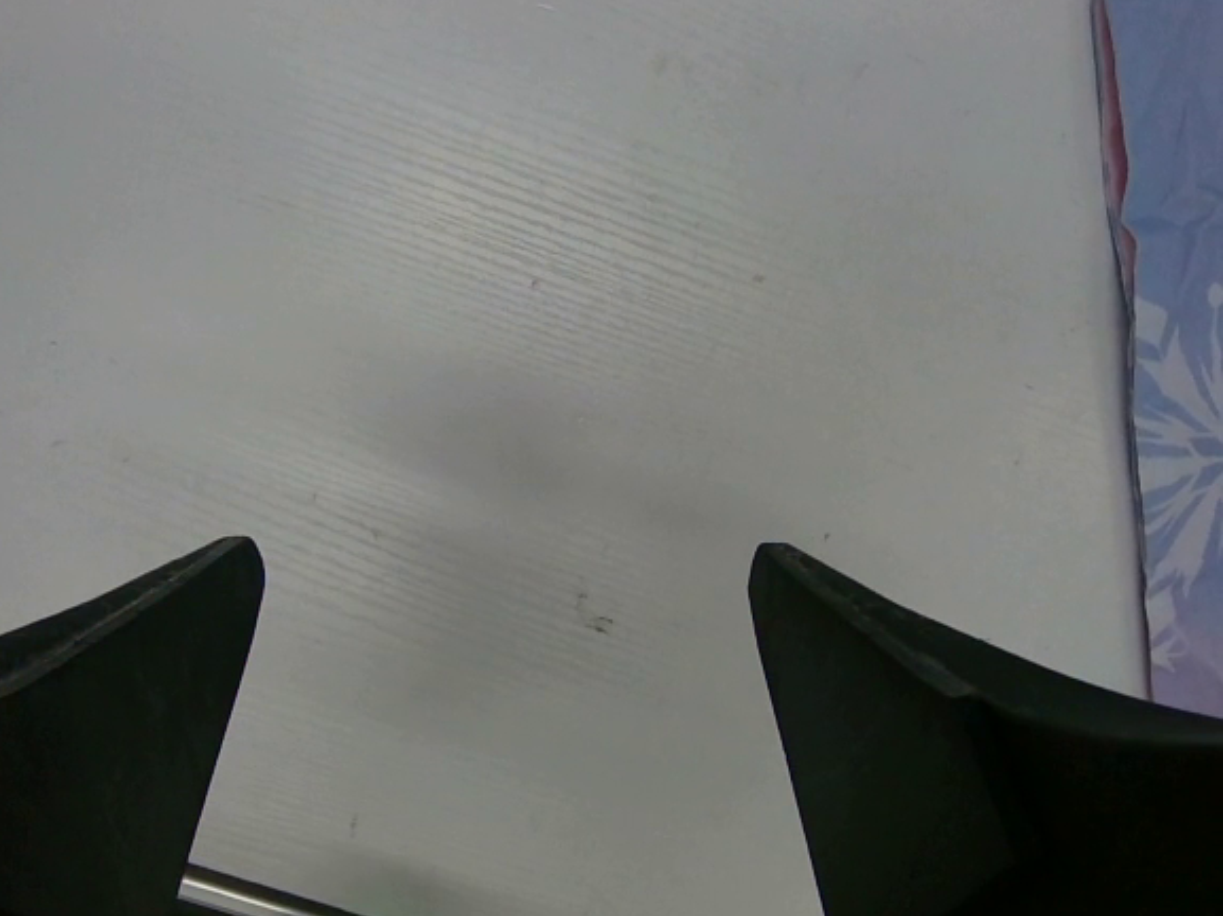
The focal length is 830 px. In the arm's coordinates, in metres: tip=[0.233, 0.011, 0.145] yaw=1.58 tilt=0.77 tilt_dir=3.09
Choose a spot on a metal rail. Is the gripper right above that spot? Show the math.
Metal rail: pixel (291, 912)
Where the gripper would land: (499, 467)
Gap right in the image ≈ -0.079 m
Gap up in the image ≈ -0.169 m
Image right, in the arm's axes = (cos(yaw), sin(yaw)) = (cos(1.58), sin(1.58)) = (-0.009, 1.000)
Image up, in the arm's axes = (-sin(yaw), cos(yaw)) = (-1.000, -0.009)
Move = gap right · image right + gap up · image up = -0.079 · (-0.009, 1.000) + (-0.169) · (-1.000, -0.009) = (0.170, -0.077) m
New position = tip + move = (0.233, 0.011) + (0.170, -0.077) = (0.403, -0.066) m
Length of the move = √(0.170² + (-0.077)²) = 0.187 m
Lined up (within 0.02 m)? 0.187 ≥ 0.02, so no
